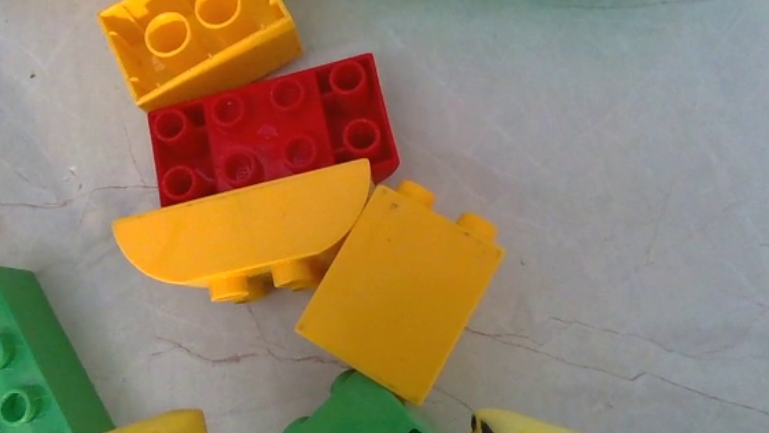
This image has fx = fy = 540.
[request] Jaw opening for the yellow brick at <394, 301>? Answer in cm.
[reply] 3.1 cm
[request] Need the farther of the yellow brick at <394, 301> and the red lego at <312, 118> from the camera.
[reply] the red lego
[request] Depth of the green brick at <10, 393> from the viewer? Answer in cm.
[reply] 13.5 cm
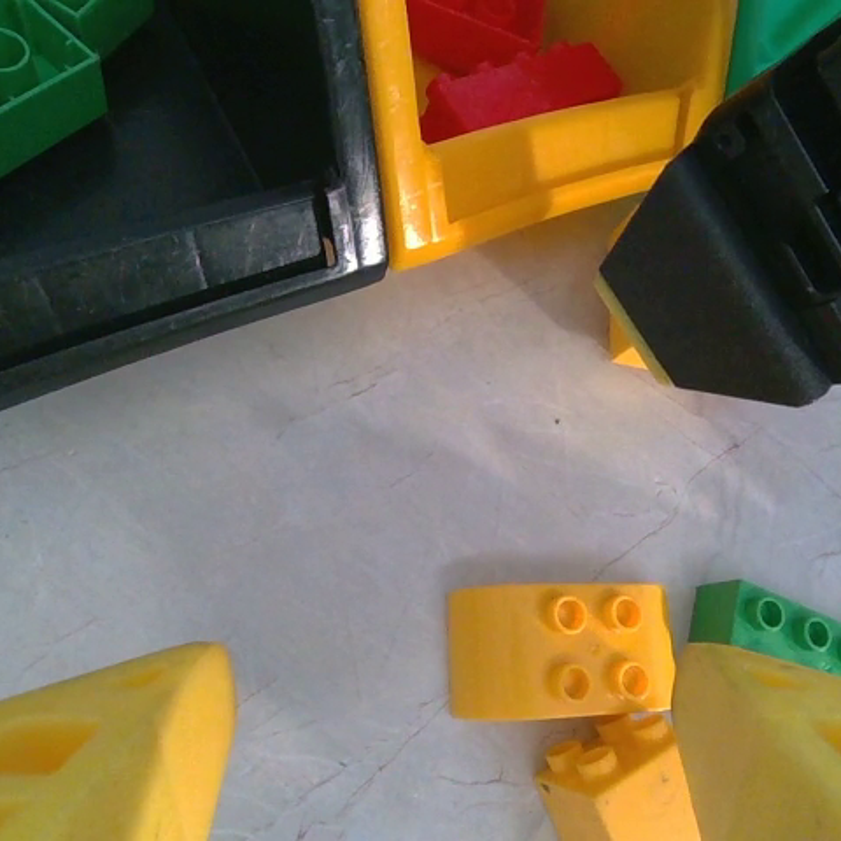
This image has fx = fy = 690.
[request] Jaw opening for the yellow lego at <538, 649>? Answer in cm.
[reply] 3.0 cm
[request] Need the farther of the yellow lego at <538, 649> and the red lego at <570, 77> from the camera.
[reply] the red lego
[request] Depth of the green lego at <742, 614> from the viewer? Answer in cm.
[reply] 18.7 cm
